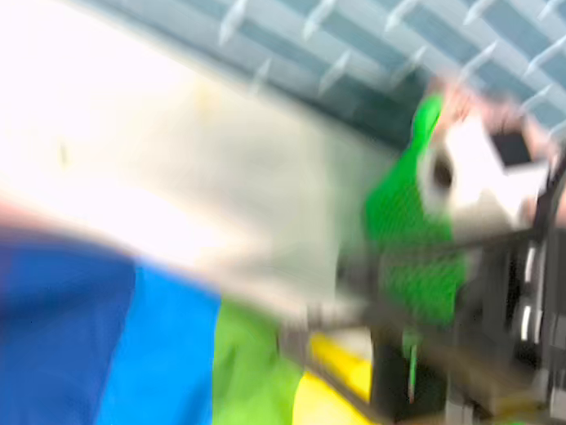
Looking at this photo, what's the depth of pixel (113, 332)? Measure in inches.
12.3 in
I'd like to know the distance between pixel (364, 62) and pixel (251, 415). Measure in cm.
35.2 cm
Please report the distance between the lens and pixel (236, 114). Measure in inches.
20.1 in
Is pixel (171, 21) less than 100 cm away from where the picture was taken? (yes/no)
Yes
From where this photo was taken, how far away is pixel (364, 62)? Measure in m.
0.577 m
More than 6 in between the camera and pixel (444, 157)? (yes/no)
Yes
